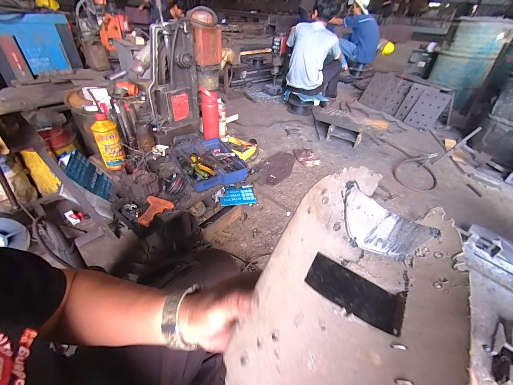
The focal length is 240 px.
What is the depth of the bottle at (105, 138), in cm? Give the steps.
Edge pixels: (98, 112), (119, 170)
Actual size ≈ 23.5 cm
Apparent size = √((119 − 98)² + (170 − 112)²) = 62 px
Distance from the camera = focal length × actual size ÷ apparent size = 240 × 23.5 ÷ 62 = 91.0 cm
